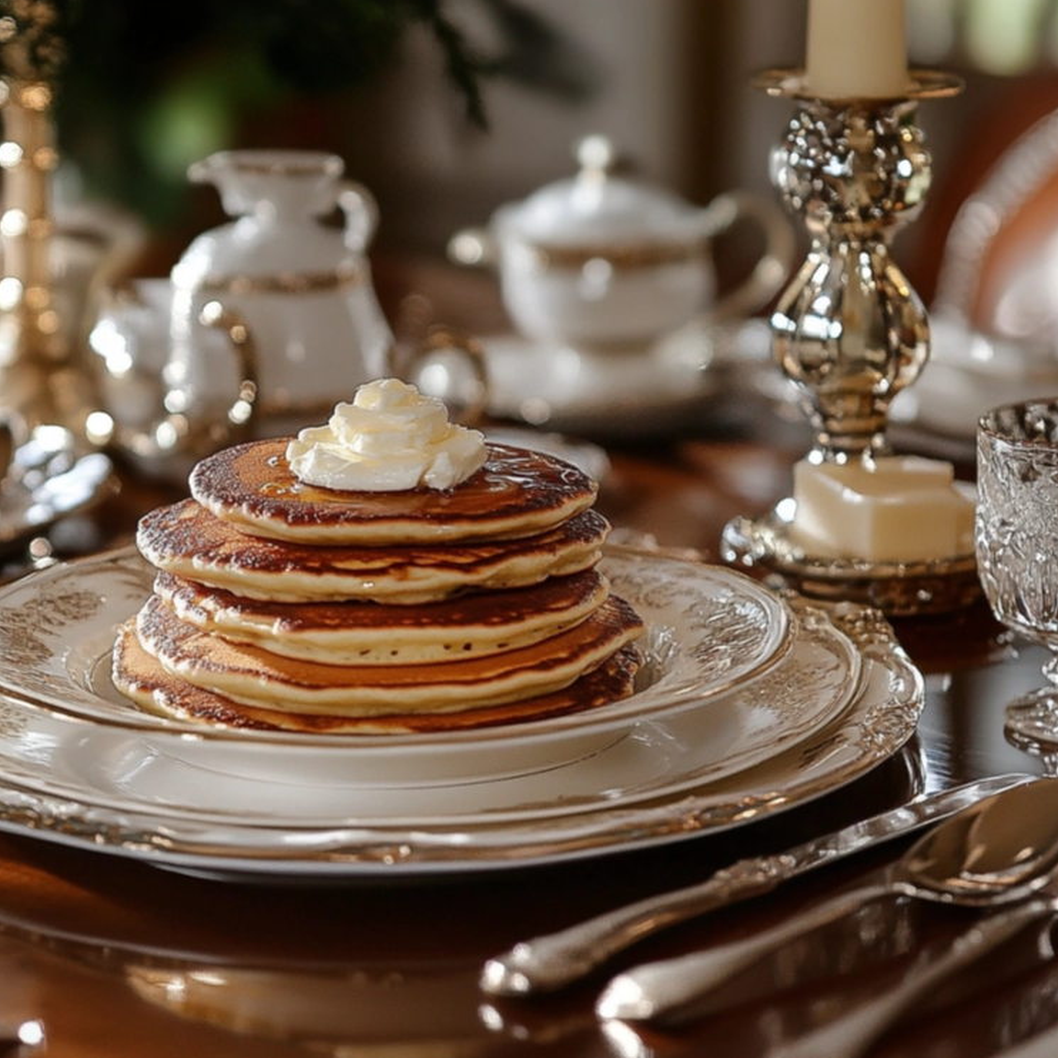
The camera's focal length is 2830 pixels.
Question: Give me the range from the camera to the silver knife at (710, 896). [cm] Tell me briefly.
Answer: The camera is 67.4 cm from the silver knife at (710, 896).

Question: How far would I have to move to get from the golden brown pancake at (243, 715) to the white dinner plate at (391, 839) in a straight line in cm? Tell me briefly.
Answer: Around 6.5 cm.

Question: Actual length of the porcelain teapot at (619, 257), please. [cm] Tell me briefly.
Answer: Around 15.9 cm, longest side.

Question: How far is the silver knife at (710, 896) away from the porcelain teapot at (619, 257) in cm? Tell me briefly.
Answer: Straight line: 63.7 cm.

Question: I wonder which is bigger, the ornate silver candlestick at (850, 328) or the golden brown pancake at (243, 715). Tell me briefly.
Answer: bigger is the ornate silver candlestick

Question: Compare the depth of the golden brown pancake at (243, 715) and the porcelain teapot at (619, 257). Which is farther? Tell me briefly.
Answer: It's the porcelain teapot.

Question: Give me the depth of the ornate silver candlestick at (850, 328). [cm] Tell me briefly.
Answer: 94.3 cm from the camera.

